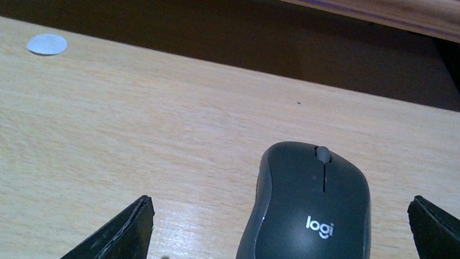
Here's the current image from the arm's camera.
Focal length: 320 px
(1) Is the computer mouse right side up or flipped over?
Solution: Right side up
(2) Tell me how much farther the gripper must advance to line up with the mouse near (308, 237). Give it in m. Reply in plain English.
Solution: 0.011 m more.
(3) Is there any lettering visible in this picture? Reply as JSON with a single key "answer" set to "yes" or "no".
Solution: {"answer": "yes"}
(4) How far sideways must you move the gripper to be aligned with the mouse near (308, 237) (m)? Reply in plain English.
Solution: Around 0.014 m to the right.
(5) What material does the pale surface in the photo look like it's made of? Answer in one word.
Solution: Wood
